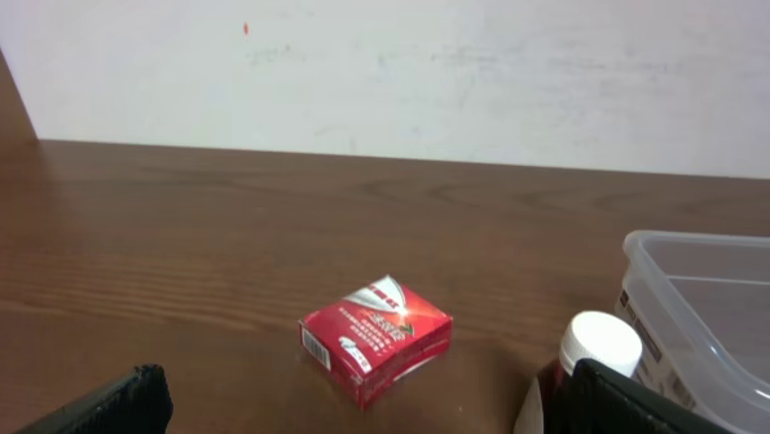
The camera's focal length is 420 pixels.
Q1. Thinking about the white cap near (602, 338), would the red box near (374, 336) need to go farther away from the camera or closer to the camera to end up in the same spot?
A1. Closer.

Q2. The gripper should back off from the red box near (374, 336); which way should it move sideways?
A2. Left.

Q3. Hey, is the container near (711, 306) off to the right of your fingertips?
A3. Yes.

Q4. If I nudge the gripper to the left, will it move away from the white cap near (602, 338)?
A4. Yes.

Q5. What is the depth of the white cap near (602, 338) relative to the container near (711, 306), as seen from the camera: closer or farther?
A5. Closer.

